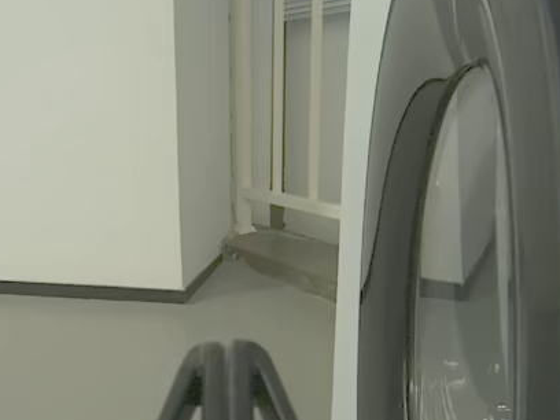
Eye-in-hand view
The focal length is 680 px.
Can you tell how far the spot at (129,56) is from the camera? Somewhere near 159 cm.
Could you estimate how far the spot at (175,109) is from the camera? Roughly 161 cm.
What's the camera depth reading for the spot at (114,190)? 166 cm, roughly.
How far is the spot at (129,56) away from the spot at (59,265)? 56 cm
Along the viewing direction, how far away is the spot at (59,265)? Depth: 170 cm.
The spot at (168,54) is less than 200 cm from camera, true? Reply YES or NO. YES
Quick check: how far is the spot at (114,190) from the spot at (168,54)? 36 cm or so.
